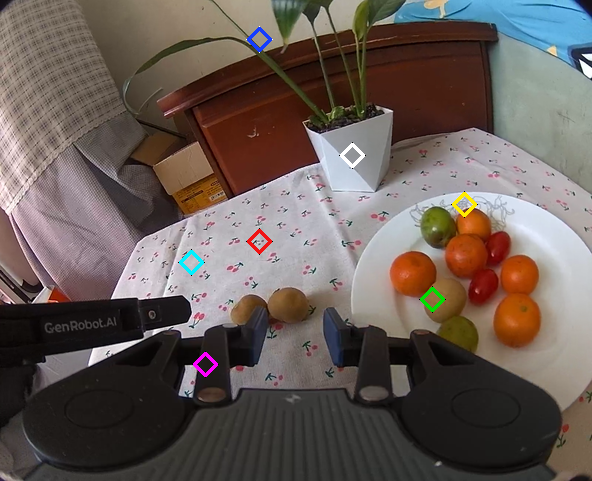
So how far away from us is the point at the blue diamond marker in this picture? ~54.5 centimetres.
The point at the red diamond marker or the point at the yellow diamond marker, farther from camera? The point at the red diamond marker.
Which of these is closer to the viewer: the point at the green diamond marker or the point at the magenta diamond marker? The point at the magenta diamond marker.
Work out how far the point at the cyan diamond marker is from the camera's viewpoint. ~30.0 centimetres.
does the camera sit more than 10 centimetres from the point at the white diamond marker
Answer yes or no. Yes.
